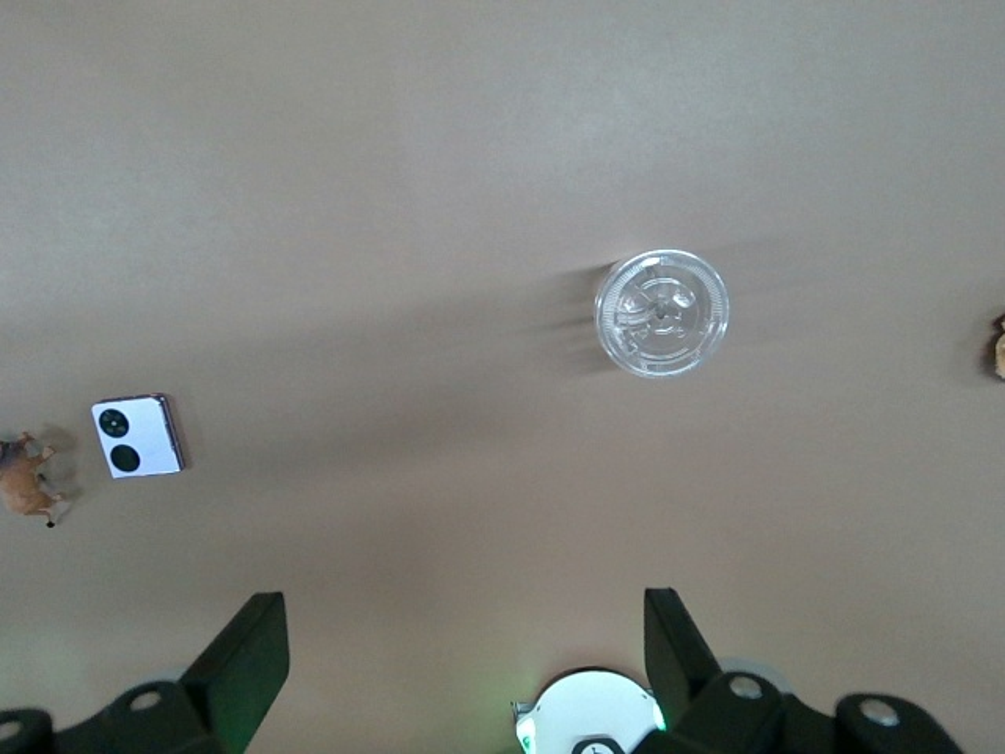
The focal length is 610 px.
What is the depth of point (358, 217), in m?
0.576
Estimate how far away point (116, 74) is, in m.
0.549
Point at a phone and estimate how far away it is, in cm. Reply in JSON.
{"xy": [137, 435], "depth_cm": 62.8}
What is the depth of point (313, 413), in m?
0.634
